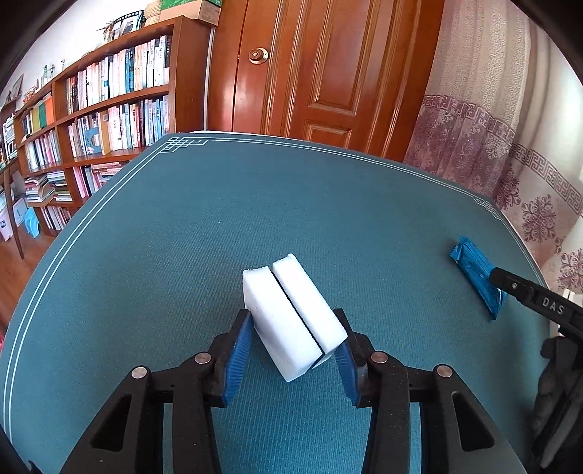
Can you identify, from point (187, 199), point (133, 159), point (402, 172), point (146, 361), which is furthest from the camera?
point (402, 172)

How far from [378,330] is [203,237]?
0.160m

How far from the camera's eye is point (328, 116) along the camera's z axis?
0.738 m

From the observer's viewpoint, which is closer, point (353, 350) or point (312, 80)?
point (353, 350)

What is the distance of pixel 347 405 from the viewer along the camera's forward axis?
0.108m

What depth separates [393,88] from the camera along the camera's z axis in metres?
0.624

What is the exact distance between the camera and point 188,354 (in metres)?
0.117

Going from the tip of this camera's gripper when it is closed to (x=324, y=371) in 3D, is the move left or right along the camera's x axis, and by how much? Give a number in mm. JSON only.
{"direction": "right", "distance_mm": 19}

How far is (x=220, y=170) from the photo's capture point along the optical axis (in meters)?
0.264

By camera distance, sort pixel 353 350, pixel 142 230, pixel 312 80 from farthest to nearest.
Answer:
pixel 312 80 → pixel 142 230 → pixel 353 350

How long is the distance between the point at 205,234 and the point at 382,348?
0.550 ft

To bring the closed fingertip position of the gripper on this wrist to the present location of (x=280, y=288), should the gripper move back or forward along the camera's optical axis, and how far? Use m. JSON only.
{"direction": "back", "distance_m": 0.030}

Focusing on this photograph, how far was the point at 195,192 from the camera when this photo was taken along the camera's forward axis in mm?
227

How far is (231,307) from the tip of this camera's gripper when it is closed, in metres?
0.044

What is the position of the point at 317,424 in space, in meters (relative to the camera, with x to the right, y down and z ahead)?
(0.013, 0.094, 0.099)

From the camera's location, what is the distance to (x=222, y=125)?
788 millimetres

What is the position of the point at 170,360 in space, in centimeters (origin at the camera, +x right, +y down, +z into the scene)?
(-7.5, 6.3, 11.2)

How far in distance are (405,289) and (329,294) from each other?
70 mm

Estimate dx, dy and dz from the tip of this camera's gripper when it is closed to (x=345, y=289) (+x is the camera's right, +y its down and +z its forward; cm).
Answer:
(4.0, -1.0, 3.7)

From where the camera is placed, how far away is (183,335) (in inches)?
4.90

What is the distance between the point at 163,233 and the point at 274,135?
2.550 feet

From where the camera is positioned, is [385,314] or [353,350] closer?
[353,350]

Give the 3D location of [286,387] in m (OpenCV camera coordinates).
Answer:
(-0.004, 0.075, 0.114)

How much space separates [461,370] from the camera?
0.408 ft

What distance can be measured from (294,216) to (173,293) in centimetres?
13.2

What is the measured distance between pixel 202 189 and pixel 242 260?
0.116 m

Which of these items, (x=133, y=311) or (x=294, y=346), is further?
(x=133, y=311)
